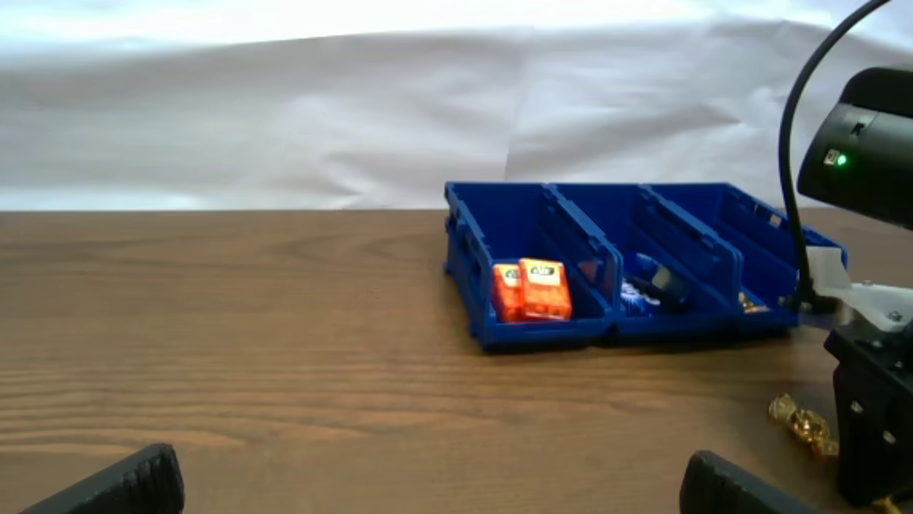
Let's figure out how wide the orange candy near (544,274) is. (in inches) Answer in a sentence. Edge to edge, the orange candy near (544,274) spans 1.4 inches.
